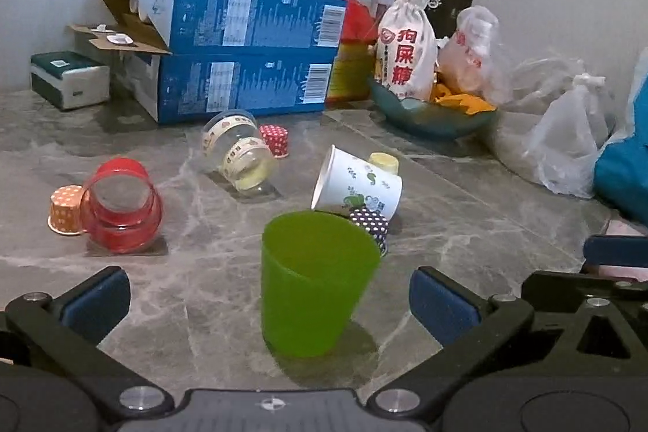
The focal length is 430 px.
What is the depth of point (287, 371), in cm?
27.1
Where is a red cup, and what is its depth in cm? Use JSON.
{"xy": [134, 219], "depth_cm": 35.9}
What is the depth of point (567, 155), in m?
0.60
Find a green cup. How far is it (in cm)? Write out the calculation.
Position in the image: (321, 261)
Endpoints: (261, 283), (366, 285)
Span in pixels = sqrt((366 - 261)^2 + (285 - 283)^2) = 105 px
Actual span: about 6.5 cm
Distance = focal length * actual span / span in pixels = 430 * 6.5 / 105 = 26.6 cm
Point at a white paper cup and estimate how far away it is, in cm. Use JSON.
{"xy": [350, 182], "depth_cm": 42.5}
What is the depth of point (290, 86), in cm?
71.0
